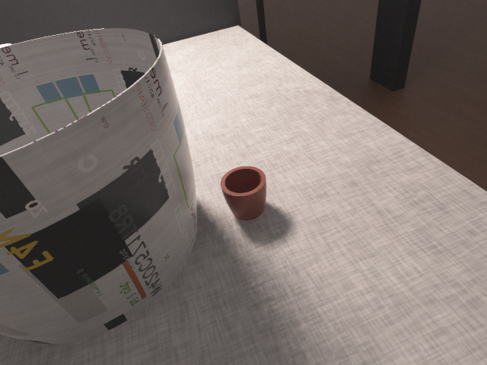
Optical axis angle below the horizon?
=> 40 deg.
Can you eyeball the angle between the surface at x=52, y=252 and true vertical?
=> 3 deg.
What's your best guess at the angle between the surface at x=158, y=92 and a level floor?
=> 90 deg.
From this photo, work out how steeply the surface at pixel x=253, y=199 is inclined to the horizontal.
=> 87 deg.
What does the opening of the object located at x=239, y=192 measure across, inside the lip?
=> 0.04 m.
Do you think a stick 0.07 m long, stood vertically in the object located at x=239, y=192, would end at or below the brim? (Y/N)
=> N.
